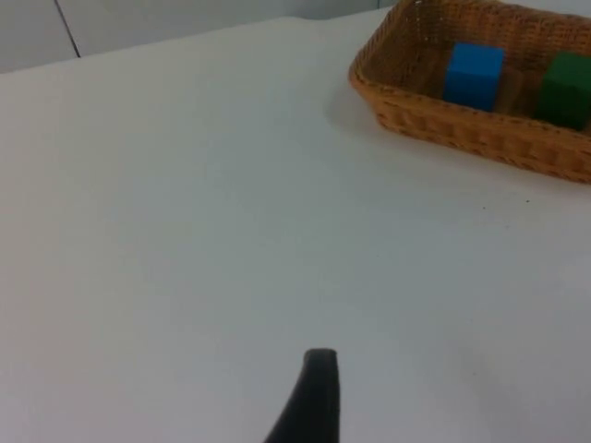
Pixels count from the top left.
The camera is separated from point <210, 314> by 45.9 cm.
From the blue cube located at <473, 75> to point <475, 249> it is 17.3 cm.
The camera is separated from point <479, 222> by 50.4 cm.
